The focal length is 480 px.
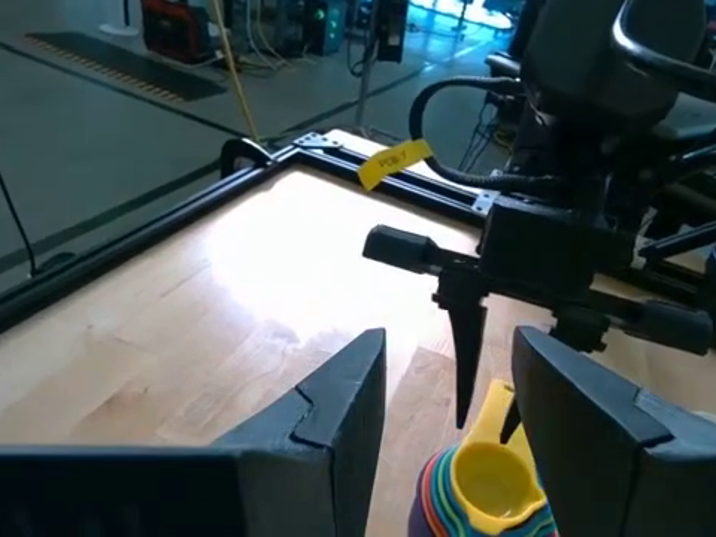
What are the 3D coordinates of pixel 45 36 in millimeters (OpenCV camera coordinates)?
(-2402, -1794, 3984)

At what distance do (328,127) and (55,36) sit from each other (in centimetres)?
241.5

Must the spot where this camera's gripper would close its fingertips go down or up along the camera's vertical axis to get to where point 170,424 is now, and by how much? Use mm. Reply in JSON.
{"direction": "down", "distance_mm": 93}

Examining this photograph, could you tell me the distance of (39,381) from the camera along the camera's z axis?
14.93 inches

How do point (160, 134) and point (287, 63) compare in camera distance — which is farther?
point (287, 63)

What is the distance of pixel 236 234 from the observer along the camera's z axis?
1.908 ft

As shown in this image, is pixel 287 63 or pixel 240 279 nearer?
pixel 240 279

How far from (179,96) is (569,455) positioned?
12.414 ft

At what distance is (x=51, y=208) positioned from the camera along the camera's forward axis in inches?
83.94

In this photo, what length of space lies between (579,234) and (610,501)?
156mm

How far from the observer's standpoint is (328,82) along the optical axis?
168.60 inches

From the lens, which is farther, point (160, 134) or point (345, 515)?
point (160, 134)

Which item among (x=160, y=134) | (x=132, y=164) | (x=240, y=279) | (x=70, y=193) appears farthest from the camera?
(x=160, y=134)

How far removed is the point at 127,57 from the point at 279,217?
400.4 cm

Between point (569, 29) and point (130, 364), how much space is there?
384 mm

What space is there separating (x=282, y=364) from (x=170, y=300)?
0.131 metres

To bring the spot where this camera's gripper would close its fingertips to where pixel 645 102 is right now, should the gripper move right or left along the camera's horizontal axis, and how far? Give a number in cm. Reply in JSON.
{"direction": "right", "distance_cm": 9.2}

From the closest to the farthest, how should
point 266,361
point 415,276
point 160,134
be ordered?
1. point 266,361
2. point 415,276
3. point 160,134

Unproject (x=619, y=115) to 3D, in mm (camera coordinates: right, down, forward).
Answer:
(106, -62, 185)

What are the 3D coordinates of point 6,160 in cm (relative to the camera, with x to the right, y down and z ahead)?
(-160.6, -49.6, 238.1)

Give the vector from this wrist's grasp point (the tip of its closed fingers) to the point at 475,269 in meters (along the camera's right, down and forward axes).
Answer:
(0.040, -0.020, 0.138)

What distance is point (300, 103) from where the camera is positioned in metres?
3.692

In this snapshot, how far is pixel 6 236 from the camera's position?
1.942 meters

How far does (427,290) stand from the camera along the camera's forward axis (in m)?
0.551

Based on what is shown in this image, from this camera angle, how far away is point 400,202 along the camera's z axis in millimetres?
721

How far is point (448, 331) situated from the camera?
497mm

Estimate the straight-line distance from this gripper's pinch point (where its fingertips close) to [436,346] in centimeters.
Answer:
37.5
